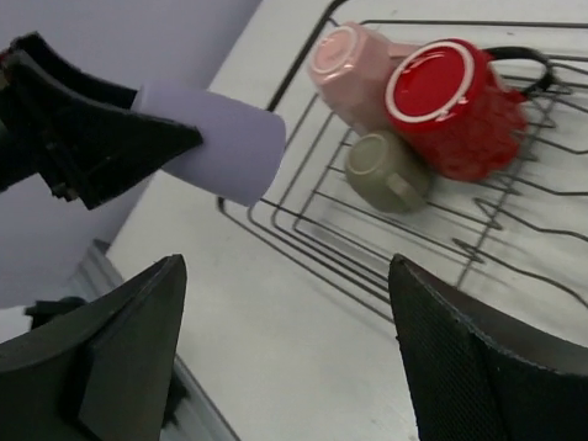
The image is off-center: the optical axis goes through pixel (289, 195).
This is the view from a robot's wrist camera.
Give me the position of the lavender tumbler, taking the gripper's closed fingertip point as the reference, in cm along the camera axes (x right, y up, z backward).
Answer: -3.6, 3.8, -18.4
